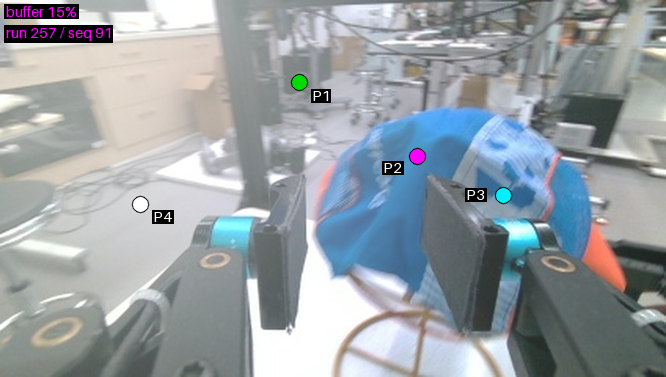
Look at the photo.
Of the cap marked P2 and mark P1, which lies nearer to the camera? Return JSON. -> {"estimate": "cap marked P2"}
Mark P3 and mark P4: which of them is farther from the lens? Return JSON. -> {"estimate": "mark P4"}
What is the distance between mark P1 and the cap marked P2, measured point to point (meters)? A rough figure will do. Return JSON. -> {"estimate_m": 3.7}
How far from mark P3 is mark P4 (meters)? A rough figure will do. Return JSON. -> {"estimate_m": 2.1}
